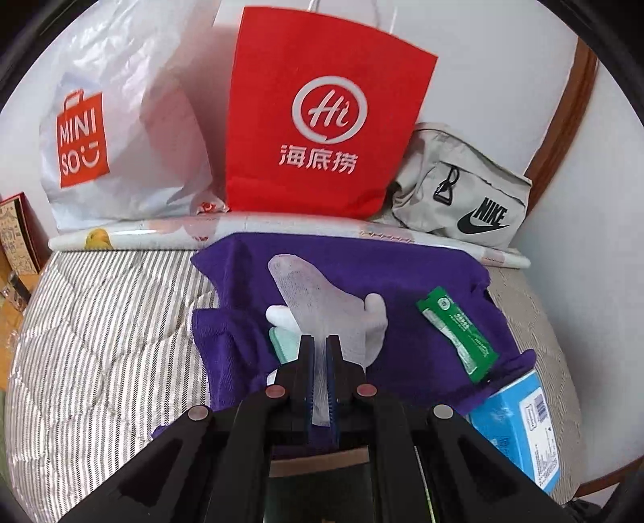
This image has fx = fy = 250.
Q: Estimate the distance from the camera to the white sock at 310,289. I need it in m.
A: Around 0.152 m.
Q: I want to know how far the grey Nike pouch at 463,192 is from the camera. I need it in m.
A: I'd say 0.322 m.
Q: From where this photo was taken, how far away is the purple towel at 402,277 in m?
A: The camera is 0.297 m from the purple towel at 402,277.
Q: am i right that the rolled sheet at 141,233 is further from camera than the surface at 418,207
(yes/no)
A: no
